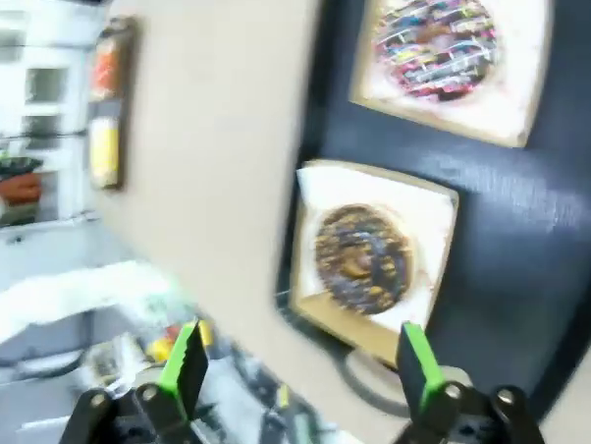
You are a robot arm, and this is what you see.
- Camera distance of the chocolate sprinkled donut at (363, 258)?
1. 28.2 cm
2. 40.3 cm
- 1
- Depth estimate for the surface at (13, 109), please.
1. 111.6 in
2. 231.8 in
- 1
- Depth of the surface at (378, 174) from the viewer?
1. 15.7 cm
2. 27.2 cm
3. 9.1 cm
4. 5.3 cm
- 2
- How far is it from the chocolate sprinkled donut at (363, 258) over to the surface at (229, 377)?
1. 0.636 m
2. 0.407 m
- 1
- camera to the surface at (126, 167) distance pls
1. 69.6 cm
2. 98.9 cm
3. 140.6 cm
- 1
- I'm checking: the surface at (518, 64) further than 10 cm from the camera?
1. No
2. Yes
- 2
